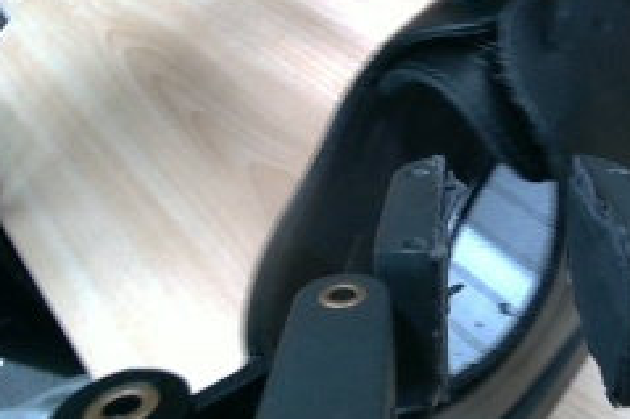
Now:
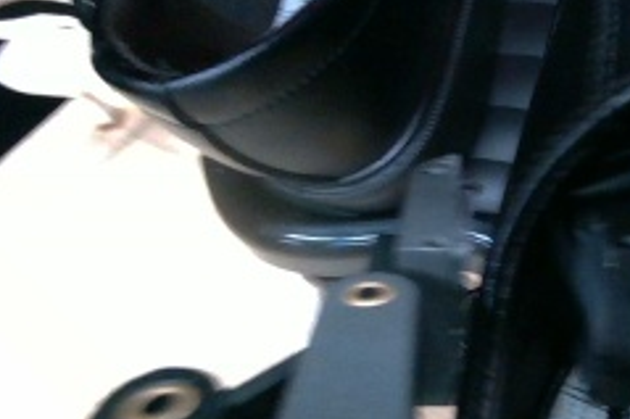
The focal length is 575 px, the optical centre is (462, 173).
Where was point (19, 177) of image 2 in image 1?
out of view
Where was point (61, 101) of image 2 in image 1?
out of view
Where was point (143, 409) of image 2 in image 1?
on the gripper
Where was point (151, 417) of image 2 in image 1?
on the gripper
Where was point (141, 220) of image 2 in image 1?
out of view
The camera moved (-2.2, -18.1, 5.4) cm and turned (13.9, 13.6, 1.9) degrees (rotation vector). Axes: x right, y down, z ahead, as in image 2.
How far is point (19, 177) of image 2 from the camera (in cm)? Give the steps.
In image 1: out of view, so can't triangulate
Depth by eye ~ 38.4 cm
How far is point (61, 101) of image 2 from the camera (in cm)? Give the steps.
In image 1: out of view, so can't triangulate
Depth by eye ~ 42.9 cm
